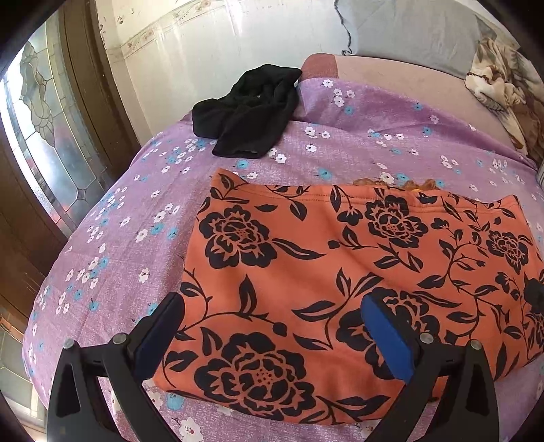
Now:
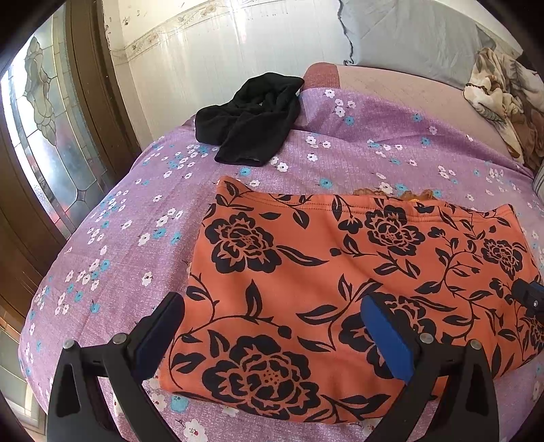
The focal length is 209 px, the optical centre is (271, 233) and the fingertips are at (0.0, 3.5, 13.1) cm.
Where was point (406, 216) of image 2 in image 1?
[408, 206]
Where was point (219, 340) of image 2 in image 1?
[211, 338]
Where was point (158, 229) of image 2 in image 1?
[155, 225]
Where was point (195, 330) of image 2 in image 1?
[188, 328]
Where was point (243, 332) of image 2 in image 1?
[237, 329]
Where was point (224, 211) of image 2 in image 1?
[218, 204]
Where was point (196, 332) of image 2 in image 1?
[189, 329]
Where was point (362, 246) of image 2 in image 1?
[362, 238]
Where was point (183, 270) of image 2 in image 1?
[179, 266]
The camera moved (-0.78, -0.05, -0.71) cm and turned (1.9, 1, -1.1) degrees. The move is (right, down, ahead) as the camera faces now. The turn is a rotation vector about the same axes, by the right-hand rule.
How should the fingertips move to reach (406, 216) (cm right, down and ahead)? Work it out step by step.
In image 1: (408, 206)
Lens distortion: too large to triangulate
Depth by eye ≈ 21.6 cm
Right of the camera ≈ 16.6 cm
Down from the camera ≈ -2.1 cm
Offset = (right, down, depth) - fingertips = (16.6, -2.1, 21.6) - (0.0, 3.5, 13.1) = (16.6, -5.6, 8.5) cm
If I closed now, would that point be between the fingertips? no
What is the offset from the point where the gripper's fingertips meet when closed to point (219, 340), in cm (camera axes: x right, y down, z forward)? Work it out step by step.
In image 1: (211, 338)
Lens distortion: significant, but it mostly cancels in the depth
Without the rotation = (211, 338) rotated by (-1.9, -1, 1.1) degrees = (204, 346)
Parallax in x = 204 - 219 = -15 px
Pixels from centre = 204 - 271 = -67 px
Depth = (focal length · move right - pixels from centre · move ahead) / parallax = (209 · (-0.78) - (-67) · (-0.71)) / (-15) = (-163.02 - 47.57) / (-15) = -210.59 / (-15) = 14.0 cm
Right of the camera ≈ -4.0 cm
Down from the camera ≈ 8.1 cm
Offset = (right, down, depth) - fingertips = (-4.0, 8.1, 14.0) - (0.0, 3.5, 13.1) = (-4.0, 4.6, 0.9) cm
If I closed now, would that point be between the fingertips? no
